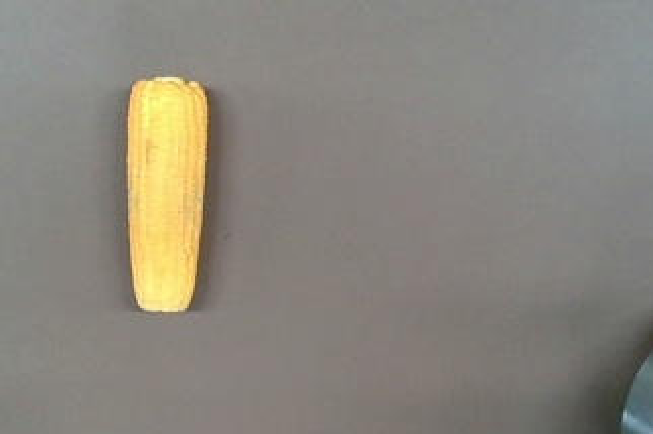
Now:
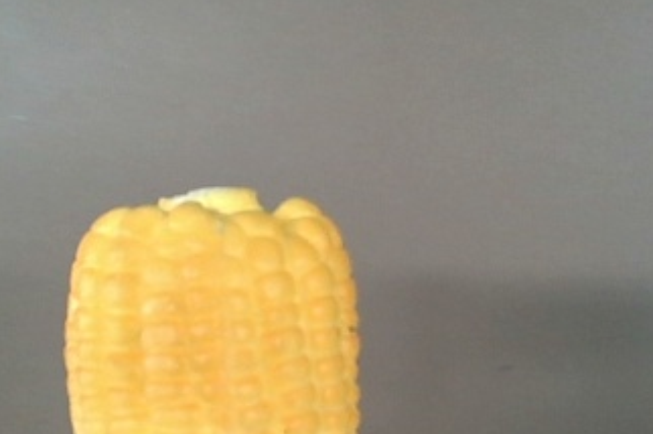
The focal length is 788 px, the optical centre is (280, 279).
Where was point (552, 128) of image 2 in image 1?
[250, 61]
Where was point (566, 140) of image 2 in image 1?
[261, 70]
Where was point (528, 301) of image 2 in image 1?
[240, 187]
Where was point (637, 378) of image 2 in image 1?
[322, 243]
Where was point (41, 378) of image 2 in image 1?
out of view
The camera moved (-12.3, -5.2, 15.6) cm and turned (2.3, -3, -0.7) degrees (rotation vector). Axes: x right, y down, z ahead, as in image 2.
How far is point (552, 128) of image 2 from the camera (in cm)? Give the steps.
Match in image 1: (250, 61)
Lens distortion: small
Corrected for the turn = (250, 61) rotated by (-2.3, 3, 0.7) degrees = (294, 95)
Shift in x = 294 - 552 = -258 px
Pixels from centre = 294 - 280 = 14 px
Depth = (focal length · move right - pixels from centre · move ahead) / shift = (788 · (-12.3) - 14 · 15.6) / (-258) = (-9692.4 - 218.4) / (-258) = -9910.8 / (-258) = 38.4 cm
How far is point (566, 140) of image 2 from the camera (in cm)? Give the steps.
Match in image 1: (261, 70)
Lens distortion: small
Corrected for the turn = (261, 70) rotated by (-2.3, 3, 0.7) degrees = (305, 104)
Shift in x = 305 - 566 = -261 px
Pixels from centre = 305 - 280 = 25 px
Depth = (focal length · move right - pixels from centre · move ahead) / shift = (788 · (-12.3) - 25 · 15.6) / (-261) = (-9692.4 - 390) / (-261) = -10082.4 / (-261) = 38.6 cm
